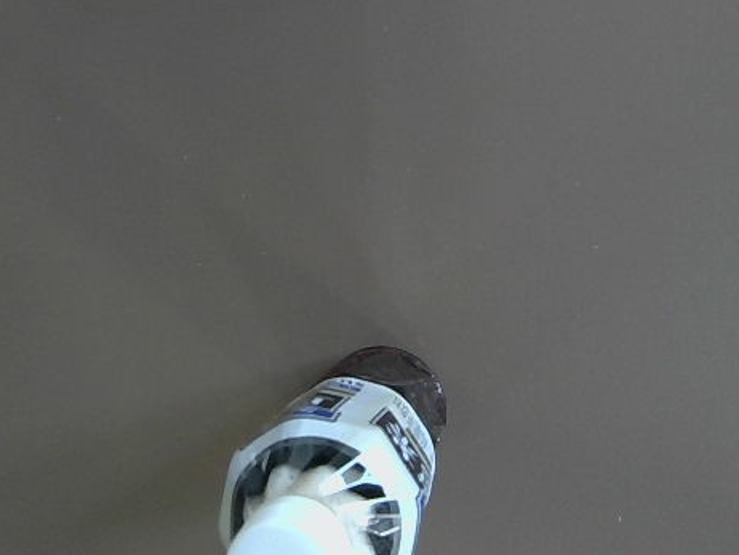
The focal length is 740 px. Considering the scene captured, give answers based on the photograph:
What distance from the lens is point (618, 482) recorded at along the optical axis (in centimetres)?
37.9

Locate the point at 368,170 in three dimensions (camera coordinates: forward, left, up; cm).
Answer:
(39.4, 0.0, 5.8)

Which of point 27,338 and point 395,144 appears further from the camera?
point 27,338

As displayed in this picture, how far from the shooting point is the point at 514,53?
1.249 ft

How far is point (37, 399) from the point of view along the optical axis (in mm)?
427

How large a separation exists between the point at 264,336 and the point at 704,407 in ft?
0.741

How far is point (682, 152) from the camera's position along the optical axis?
1.214 feet

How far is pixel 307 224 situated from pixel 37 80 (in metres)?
0.185

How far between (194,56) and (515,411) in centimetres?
26.0

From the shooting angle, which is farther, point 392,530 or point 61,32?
point 61,32

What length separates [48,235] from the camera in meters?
0.424

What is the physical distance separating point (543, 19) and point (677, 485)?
243mm

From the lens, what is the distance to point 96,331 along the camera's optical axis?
42.1cm

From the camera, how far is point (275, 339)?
0.404 meters

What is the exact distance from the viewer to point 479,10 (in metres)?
0.383

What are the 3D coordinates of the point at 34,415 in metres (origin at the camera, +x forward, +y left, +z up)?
(0.428, 0.195, -0.080)

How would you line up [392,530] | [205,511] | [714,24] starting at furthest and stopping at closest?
[205,511] > [714,24] > [392,530]

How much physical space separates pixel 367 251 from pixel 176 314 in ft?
0.372

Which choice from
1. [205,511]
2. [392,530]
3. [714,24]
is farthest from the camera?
[205,511]

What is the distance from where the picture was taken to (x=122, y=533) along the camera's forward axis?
0.421m

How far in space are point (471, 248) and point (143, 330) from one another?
0.619ft

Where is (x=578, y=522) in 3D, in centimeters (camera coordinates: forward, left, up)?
(38.2, -10.5, -12.3)

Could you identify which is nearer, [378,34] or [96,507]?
[378,34]
